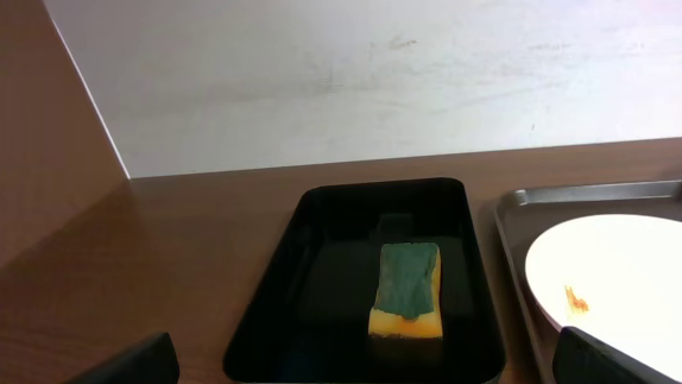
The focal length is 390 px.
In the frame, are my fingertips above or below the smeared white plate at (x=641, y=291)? Below
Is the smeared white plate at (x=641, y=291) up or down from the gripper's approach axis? Down
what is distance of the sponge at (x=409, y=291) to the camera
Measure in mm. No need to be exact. Around 310 mm
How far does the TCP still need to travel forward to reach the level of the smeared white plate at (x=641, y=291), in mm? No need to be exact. Around 184 mm
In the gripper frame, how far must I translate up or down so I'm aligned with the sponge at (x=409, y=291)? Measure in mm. 119 mm down
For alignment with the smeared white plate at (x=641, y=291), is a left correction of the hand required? No
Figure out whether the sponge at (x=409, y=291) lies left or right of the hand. Right
